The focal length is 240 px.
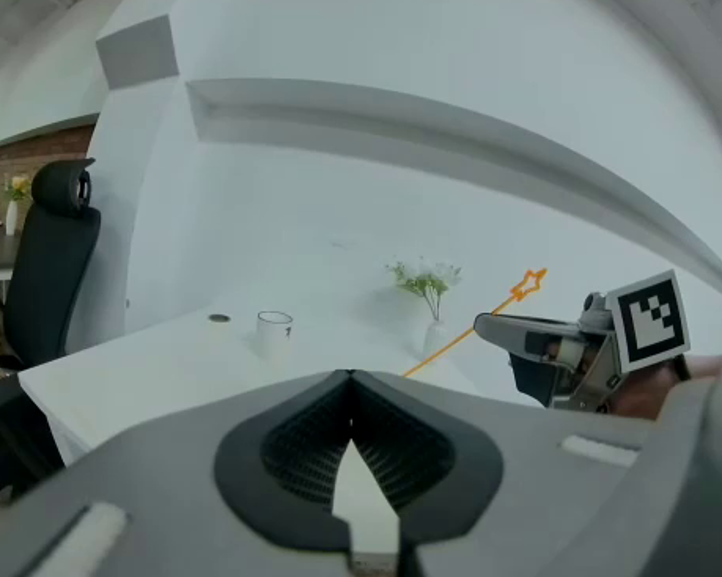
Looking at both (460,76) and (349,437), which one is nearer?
(349,437)

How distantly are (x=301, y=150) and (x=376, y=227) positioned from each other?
1.165 ft

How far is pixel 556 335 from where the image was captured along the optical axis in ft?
0.577

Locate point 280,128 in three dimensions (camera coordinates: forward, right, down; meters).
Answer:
(0.656, -0.268, -0.532)

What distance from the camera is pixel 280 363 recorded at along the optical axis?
1.666 ft

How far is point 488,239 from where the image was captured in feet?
2.381

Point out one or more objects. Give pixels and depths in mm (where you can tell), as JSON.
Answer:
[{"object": "cup", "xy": [274, 329], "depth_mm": 487}, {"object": "stick", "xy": [444, 351]}]

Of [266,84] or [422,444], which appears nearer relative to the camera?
[422,444]

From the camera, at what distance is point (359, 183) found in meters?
0.691

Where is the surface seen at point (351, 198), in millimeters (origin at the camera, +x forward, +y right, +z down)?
(698, -28, -277)

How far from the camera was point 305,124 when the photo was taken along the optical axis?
0.657 meters

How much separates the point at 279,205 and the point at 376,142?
1.237 ft

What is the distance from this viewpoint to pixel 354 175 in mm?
687

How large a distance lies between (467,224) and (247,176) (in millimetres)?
744

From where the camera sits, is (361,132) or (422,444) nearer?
(422,444)

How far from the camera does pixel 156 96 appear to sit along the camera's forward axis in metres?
0.448

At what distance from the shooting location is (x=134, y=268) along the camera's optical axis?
535 mm

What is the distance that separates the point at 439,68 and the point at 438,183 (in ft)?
1.153
